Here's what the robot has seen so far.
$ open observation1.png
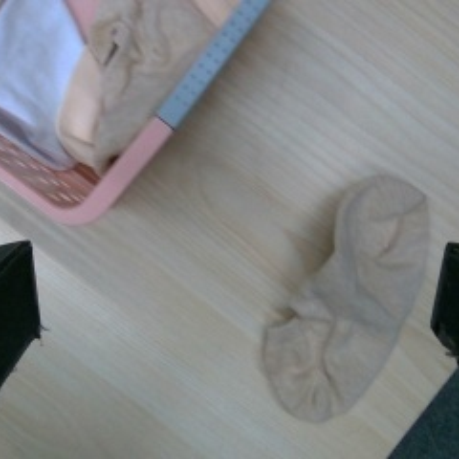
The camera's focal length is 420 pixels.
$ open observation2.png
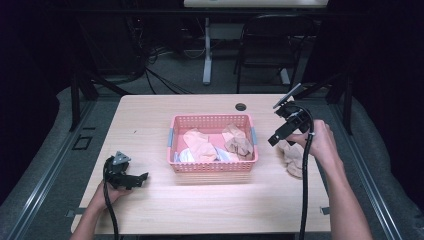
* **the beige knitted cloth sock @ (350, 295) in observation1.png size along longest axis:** 0.169 meters
